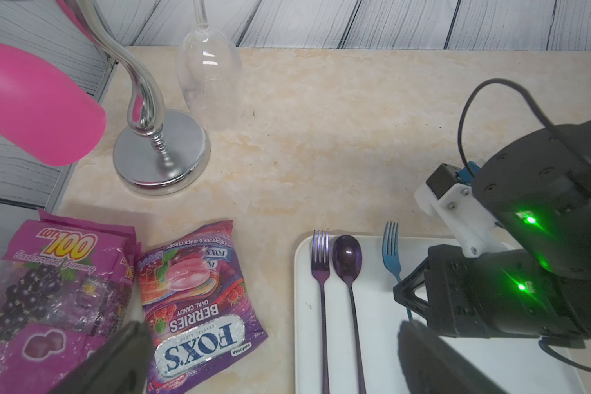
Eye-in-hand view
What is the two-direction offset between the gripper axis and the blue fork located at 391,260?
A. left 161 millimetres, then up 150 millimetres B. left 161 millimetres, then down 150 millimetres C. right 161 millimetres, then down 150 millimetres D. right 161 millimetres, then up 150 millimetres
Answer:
C
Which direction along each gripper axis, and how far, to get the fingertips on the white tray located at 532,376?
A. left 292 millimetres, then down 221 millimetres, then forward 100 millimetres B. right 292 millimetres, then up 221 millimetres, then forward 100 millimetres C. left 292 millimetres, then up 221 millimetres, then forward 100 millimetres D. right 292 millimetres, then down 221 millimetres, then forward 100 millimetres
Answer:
D
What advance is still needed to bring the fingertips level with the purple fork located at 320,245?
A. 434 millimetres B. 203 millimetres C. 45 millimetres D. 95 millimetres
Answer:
B
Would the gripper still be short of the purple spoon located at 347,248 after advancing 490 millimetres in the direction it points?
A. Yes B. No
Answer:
B
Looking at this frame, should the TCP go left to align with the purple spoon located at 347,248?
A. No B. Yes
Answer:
A
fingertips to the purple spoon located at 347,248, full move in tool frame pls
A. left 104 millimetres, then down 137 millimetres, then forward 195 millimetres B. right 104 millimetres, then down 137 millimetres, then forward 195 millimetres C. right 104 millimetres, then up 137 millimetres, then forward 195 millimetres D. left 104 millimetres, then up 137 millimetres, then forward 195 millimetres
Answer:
B
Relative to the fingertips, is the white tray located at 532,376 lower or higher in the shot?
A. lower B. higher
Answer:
A
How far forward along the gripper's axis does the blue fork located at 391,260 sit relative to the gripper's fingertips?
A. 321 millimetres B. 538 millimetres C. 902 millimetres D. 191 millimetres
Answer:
D
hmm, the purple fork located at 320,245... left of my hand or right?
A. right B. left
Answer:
A
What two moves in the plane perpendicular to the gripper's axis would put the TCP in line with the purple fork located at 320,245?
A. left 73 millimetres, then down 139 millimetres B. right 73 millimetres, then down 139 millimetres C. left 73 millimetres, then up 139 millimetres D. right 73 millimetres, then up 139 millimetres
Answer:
B
